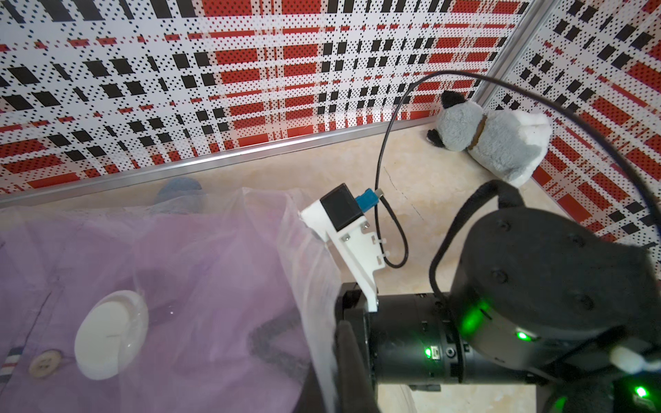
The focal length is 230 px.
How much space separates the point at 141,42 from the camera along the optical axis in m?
0.332

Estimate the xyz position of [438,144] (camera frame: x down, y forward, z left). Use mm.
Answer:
(-141, 589, -270)

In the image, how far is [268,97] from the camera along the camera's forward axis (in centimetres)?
48.0

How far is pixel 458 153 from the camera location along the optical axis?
593 millimetres

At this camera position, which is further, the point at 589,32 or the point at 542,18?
the point at 542,18

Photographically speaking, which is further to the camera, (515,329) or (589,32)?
(589,32)

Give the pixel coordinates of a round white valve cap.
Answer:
(111, 334)

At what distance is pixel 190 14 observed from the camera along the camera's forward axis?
1.083 feet

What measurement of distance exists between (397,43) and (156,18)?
1.415 feet

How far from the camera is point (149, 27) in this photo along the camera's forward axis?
1.060ft

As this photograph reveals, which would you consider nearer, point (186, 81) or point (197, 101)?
point (186, 81)

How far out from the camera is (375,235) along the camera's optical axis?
0.621ft

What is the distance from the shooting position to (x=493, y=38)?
1.894ft

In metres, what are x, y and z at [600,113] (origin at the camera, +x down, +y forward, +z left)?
(-0.182, 0.492, -0.574)

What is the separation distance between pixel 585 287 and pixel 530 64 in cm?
72.5

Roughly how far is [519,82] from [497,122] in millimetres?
222

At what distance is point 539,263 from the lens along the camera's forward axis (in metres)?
0.104

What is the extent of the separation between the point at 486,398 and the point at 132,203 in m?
0.632

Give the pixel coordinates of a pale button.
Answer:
[44, 362]
